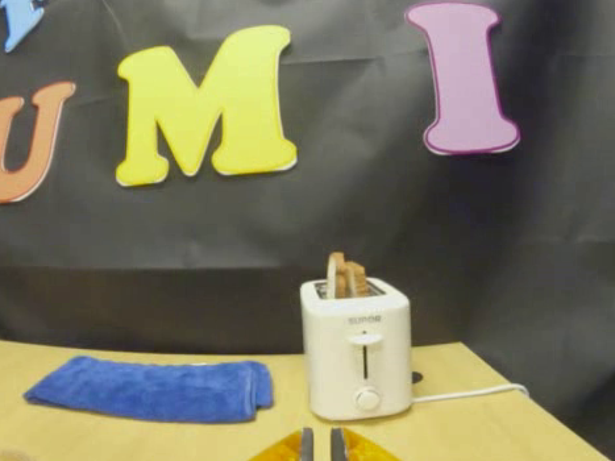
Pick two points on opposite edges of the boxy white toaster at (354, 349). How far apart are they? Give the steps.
Real size: about 12.6 cm
Edge pixels: (304, 352), (410, 346)
Size in the image = sqrt((410 - 304)^2 + (352 - 346)^2) = 106 px
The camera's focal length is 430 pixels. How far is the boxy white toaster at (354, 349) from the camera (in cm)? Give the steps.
Depth = focal length * real size / size in the image = 430 * 12.6 / 106 = 51.1 cm
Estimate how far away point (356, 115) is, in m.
0.68
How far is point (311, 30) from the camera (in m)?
0.68
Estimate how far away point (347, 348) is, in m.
0.49
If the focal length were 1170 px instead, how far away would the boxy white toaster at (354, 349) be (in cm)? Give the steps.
Depth = focal length * real size / size in the image = 1170 * 12.6 / 106 = 139.1 cm
